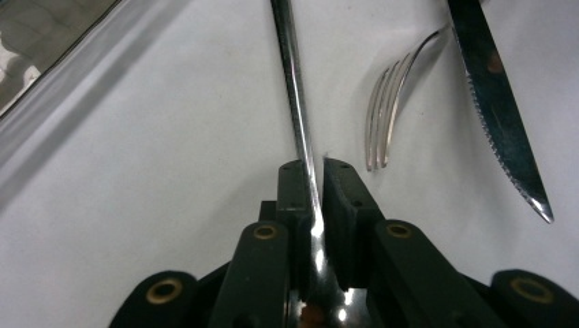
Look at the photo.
**Question:** What depth would a depth sensor at the camera report for pixel (516, 201)?
**Answer:** 11.4 cm.

**Question:** Quick one: pixel (25, 271) or pixel (458, 82), which is farther out from the camera?
**Answer:** Pixel (458, 82).

**Question:** Please tell me the depth of pixel (429, 123) as seen from the camera.
**Answer:** 12.2 cm.

**Question:** depth from camera for pixel (359, 170)
**Answer:** 11.6 cm.

**Question:** From this vantage point, how far off is pixel (441, 131)?
**Answer:** 12.1 cm.

**Question:** Checking: how far is pixel (458, 82) from pixel (359, 170)?
**Answer:** 6.0 cm.

